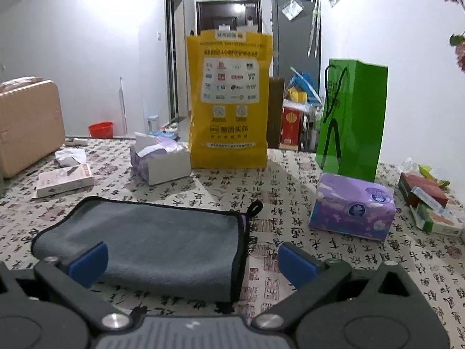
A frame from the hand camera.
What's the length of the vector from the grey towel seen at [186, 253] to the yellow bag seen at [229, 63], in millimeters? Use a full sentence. The grey towel seen at [186, 253] and the yellow bag seen at [229, 63] are 361 mm apart.
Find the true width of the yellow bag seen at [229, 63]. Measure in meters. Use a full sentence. The estimated width of the yellow bag seen at [229, 63] is 0.164 m.
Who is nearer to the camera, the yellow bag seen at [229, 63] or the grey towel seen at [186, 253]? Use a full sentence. Comparing how far the yellow bag seen at [229, 63] and the grey towel seen at [186, 253] are from the camera, the nearer is the grey towel.
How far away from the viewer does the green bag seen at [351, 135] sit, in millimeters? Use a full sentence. Seen from the camera, the green bag seen at [351, 135] lies at a depth of 456 mm.
